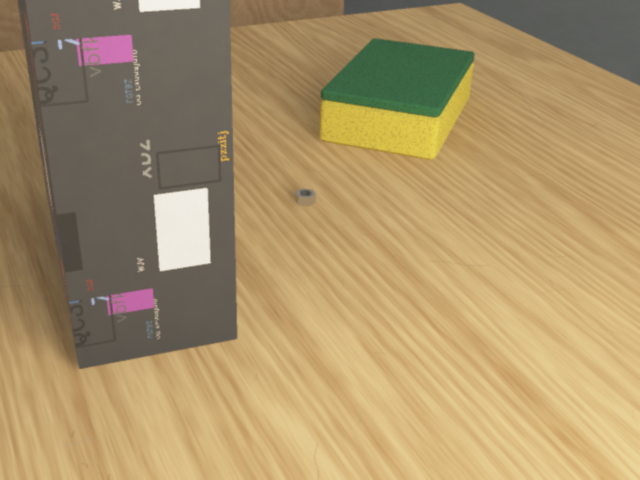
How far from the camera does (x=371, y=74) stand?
513mm

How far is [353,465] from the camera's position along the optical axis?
28.2 centimetres

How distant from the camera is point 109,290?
0.31 meters

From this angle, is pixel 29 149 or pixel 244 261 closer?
pixel 244 261

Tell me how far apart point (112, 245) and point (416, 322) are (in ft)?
0.42

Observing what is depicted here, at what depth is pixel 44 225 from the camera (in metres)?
0.41

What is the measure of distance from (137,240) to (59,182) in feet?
0.12

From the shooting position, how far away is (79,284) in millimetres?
301

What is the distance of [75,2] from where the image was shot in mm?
253

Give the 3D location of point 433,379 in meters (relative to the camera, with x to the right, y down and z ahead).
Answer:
(0.043, 0.053, 0.321)

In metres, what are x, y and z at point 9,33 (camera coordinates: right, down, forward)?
(-0.315, -0.210, 0.863)

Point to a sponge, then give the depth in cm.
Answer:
(397,98), 48.0 cm

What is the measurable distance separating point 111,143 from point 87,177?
14mm

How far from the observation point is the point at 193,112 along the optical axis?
0.28 metres

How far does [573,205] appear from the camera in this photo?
445 millimetres

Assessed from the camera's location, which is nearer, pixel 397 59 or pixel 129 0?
pixel 129 0

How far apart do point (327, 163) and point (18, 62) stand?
10.50 inches
